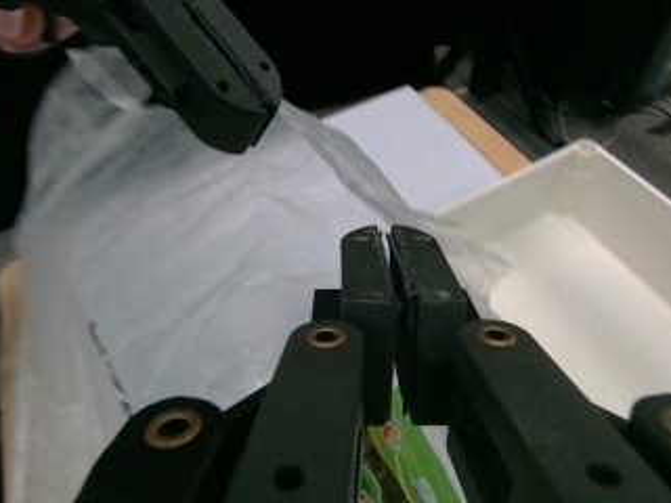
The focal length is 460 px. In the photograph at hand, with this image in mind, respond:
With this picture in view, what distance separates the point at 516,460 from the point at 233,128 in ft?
0.33

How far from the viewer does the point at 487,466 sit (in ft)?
0.21

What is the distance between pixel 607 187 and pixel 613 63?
127.9cm

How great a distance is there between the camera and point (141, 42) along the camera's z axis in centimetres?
11.1

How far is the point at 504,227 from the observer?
17.15 inches

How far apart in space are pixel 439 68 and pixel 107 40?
1.61 meters

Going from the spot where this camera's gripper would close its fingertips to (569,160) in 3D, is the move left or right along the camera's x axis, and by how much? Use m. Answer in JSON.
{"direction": "right", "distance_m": 0.197}

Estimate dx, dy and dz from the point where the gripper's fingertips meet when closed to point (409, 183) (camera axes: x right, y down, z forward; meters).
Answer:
(0.070, -0.083, 0.397)

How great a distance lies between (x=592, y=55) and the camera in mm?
1346

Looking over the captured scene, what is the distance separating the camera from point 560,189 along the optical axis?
43.0 cm

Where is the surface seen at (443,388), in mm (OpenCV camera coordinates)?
(19, 24, 79)

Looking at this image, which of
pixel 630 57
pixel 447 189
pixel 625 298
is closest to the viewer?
pixel 625 298

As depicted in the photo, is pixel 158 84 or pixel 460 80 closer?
pixel 158 84

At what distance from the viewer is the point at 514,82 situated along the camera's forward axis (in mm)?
1571

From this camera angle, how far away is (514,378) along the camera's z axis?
0.06 m

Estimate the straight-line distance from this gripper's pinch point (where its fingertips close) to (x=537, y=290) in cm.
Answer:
34.5

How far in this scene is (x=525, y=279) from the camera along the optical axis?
0.42m

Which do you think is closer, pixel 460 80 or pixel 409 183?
pixel 409 183

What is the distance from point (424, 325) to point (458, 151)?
0.49 meters

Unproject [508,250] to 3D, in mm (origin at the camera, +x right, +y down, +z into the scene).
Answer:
(170, -1, 438)

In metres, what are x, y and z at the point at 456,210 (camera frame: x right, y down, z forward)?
(0.102, -0.034, 0.378)

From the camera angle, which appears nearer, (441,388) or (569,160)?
(441,388)

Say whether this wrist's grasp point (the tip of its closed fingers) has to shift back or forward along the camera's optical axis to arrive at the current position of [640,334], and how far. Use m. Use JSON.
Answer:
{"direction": "forward", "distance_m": 0.260}

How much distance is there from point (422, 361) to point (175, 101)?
0.09m

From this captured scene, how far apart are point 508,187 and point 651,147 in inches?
55.37

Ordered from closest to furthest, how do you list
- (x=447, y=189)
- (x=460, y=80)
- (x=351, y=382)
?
(x=351, y=382) < (x=447, y=189) < (x=460, y=80)

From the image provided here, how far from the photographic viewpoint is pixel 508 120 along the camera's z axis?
157.1 centimetres
